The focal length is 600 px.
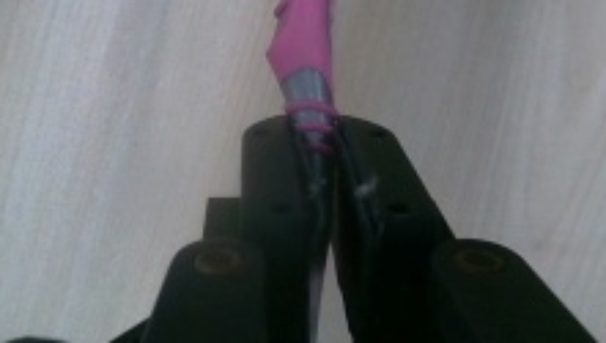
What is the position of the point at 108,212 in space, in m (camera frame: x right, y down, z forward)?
(-0.050, 0.011, 0.150)

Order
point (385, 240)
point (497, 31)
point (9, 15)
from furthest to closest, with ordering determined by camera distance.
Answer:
1. point (497, 31)
2. point (9, 15)
3. point (385, 240)

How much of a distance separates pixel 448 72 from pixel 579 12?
0.135 feet

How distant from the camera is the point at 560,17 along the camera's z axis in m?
0.166

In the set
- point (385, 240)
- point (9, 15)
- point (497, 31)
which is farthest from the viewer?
point (497, 31)

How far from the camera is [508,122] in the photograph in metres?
0.166

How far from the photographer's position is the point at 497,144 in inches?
6.53

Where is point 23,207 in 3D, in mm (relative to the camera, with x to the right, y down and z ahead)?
(-71, 9, 146)

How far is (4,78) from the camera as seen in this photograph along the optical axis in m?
0.143

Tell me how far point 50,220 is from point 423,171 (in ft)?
0.322

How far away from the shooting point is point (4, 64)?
143 mm

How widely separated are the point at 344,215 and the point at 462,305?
0.088ft

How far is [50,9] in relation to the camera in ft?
0.471

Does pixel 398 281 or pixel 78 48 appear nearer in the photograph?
pixel 398 281

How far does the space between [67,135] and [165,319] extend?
10.0 cm

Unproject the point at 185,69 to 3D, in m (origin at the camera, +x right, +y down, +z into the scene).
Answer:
(-0.031, -0.026, 0.151)

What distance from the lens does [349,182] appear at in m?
0.088

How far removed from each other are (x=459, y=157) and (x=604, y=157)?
1.64 inches

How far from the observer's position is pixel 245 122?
0.154 metres

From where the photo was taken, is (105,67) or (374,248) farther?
(105,67)

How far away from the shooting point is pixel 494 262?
2.95 inches

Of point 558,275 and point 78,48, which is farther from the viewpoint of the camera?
point 558,275
